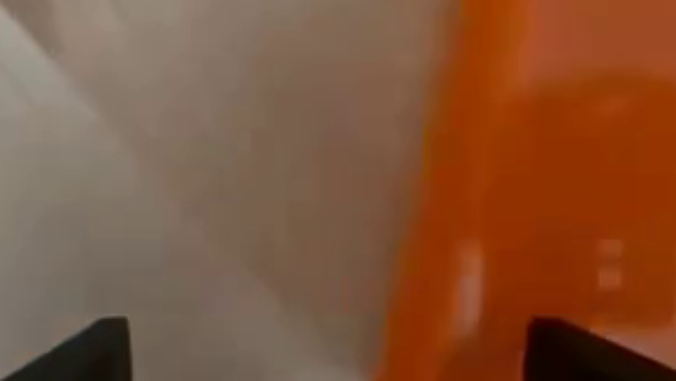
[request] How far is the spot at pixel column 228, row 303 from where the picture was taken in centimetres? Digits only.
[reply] 12.1
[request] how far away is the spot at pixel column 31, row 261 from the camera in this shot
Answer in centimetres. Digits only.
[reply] 11.8
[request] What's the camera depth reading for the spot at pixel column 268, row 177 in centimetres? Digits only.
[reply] 11.8
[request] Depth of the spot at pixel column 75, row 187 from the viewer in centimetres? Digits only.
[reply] 11.7
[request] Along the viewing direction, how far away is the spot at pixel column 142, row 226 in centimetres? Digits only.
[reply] 11.8
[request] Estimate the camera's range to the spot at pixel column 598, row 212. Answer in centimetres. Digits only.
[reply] 12.0
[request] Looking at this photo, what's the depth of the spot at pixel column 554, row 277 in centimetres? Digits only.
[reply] 12.1
